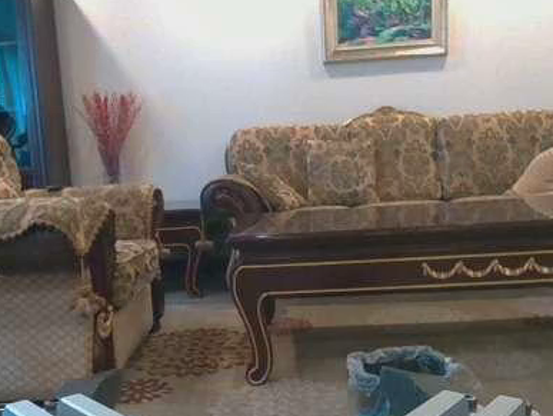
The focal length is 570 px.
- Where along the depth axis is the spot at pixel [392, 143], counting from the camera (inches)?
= 142.3
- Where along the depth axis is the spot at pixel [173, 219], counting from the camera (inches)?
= 122.7
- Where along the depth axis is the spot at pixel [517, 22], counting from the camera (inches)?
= 151.9
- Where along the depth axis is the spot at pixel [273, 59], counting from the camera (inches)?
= 152.2
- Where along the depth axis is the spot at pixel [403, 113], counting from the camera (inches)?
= 147.5
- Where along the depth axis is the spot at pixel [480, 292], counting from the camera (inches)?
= 108.9
